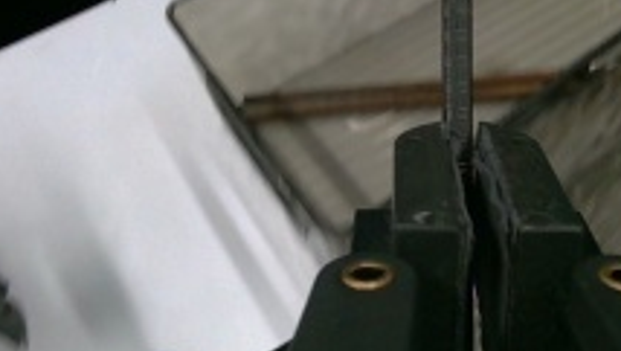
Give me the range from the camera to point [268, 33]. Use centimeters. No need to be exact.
33 cm
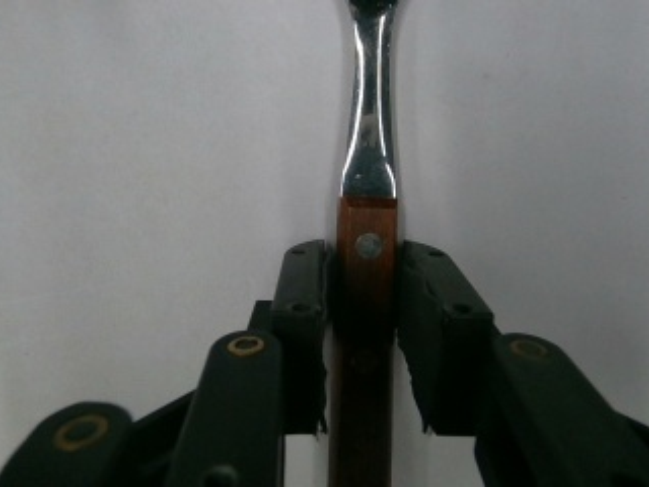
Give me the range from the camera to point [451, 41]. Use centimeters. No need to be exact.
10 cm
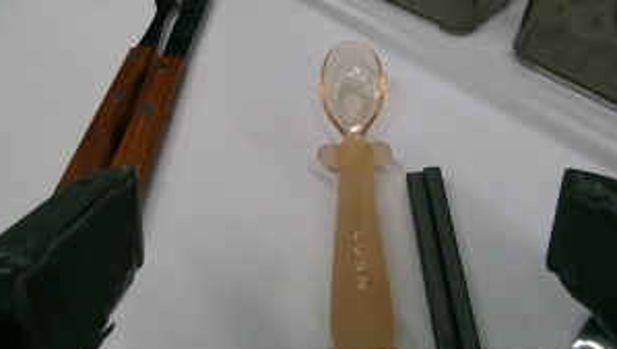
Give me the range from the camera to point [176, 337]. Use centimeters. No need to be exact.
14 cm
